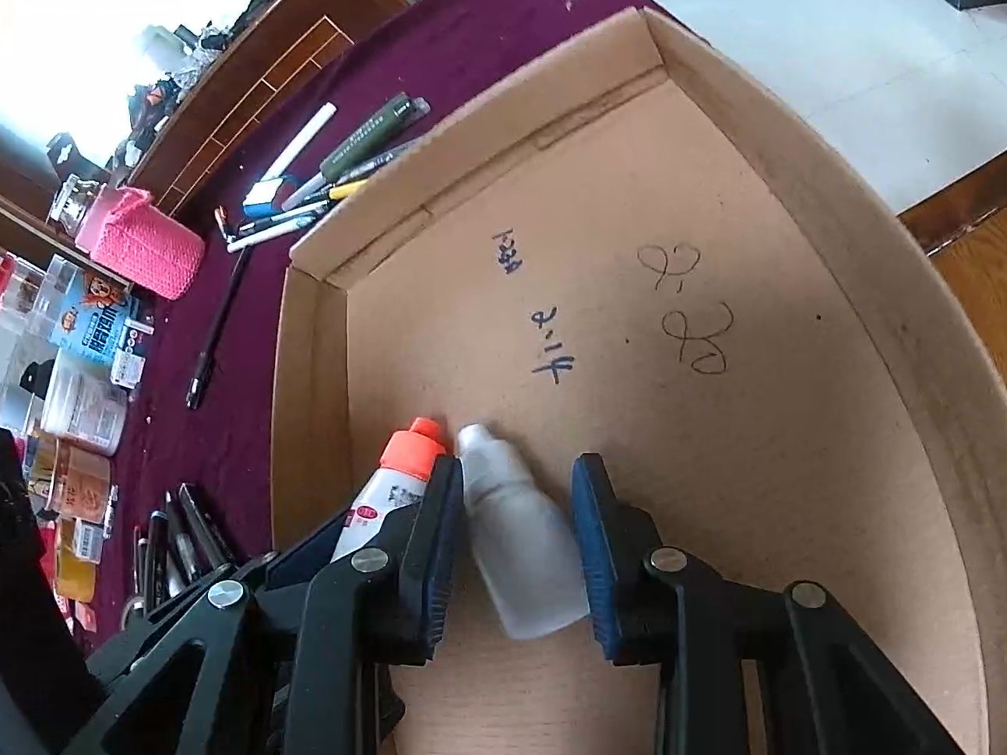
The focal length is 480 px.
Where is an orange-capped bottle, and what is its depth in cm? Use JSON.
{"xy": [403, 475], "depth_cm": 15.1}
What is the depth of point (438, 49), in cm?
32.6
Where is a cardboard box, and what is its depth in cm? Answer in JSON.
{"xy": [776, 376], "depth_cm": 11.5}
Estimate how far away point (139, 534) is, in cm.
29.3
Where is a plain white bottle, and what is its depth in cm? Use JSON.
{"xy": [525, 549], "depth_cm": 11.7}
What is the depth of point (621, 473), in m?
0.129
